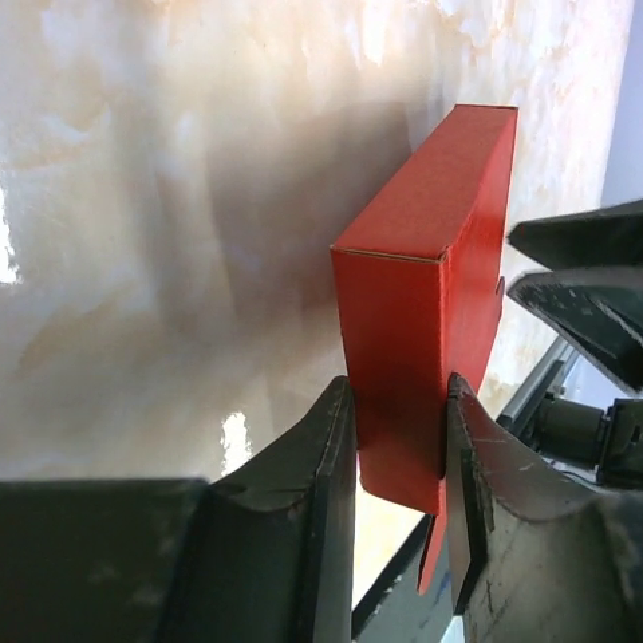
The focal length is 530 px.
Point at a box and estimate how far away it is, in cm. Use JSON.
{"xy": [417, 257], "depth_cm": 10.6}
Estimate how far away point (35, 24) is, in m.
0.085
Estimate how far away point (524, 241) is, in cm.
27.2
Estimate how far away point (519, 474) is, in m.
0.079
